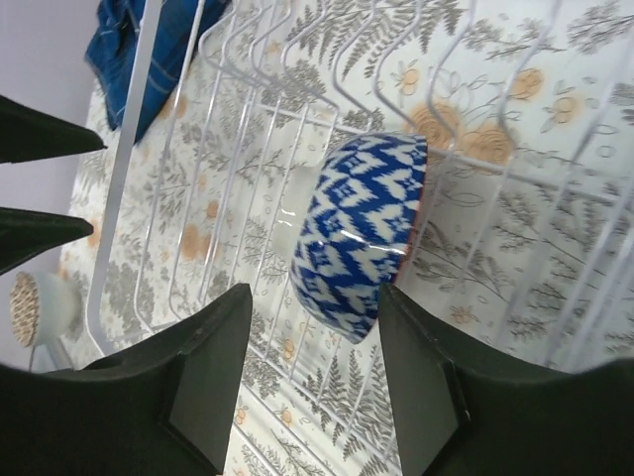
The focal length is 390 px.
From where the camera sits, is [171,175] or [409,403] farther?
[171,175]

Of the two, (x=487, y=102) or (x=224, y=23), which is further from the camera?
(x=224, y=23)

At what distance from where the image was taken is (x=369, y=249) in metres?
0.151

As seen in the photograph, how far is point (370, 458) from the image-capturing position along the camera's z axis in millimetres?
274

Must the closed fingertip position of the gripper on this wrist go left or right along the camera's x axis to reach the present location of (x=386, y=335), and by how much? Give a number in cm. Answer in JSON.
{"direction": "right", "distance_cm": 2.4}

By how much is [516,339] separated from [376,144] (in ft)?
0.445

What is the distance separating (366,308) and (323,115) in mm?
201

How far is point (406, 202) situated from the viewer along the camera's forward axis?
0.500 feet

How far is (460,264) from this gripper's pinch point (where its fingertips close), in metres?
0.125

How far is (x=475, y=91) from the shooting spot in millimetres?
234

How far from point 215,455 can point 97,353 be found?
585 mm

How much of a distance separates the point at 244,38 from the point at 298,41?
7.9 centimetres

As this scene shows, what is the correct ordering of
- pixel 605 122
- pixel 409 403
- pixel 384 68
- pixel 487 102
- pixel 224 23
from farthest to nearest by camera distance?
pixel 224 23
pixel 384 68
pixel 487 102
pixel 605 122
pixel 409 403

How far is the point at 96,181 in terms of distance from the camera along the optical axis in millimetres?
606

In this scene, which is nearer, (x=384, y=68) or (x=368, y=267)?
(x=368, y=267)

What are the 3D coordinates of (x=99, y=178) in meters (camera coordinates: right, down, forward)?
(-0.337, -0.100, 0.598)

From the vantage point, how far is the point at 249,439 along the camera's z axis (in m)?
0.357

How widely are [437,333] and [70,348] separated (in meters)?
0.741

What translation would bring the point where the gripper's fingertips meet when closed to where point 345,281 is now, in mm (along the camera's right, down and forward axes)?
(13, -4, 7)

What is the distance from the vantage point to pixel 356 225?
156mm

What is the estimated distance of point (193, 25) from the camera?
1.281 feet

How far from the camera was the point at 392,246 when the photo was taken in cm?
14.8

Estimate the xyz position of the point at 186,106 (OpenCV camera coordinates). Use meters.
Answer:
(-0.149, -0.155, 0.441)

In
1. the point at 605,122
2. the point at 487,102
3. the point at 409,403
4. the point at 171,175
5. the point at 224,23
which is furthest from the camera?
the point at 171,175

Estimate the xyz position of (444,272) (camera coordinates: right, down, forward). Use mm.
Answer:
(80, 19, 244)

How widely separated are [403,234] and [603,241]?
0.118 m

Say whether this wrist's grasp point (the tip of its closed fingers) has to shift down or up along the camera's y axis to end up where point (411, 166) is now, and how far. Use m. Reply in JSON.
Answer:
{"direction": "up", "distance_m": 0.050}
